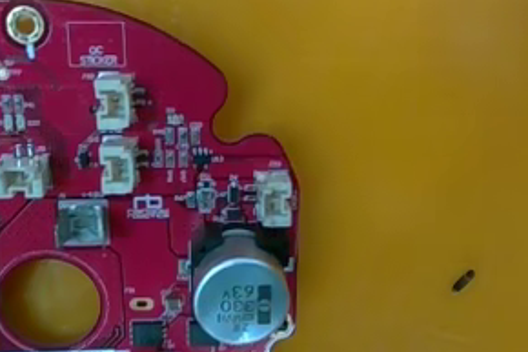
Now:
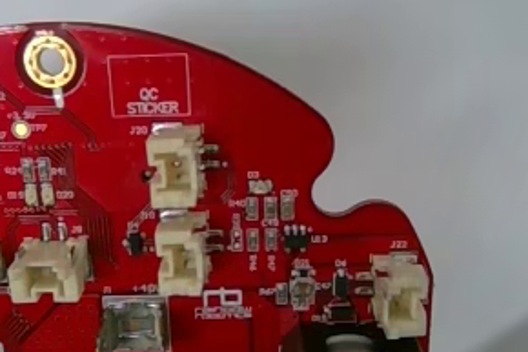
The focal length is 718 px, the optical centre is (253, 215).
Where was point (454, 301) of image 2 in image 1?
out of view
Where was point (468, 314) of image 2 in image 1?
out of view
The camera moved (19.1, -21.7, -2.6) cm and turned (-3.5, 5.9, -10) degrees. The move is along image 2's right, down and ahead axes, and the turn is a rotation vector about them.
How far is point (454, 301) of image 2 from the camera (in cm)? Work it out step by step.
Same point in image 1: out of view, so can't triangulate
Estimated depth ≈ 15.2 cm
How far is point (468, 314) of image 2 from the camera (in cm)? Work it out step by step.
Same point in image 1: out of view, so can't triangulate
Estimated depth ≈ 15.4 cm
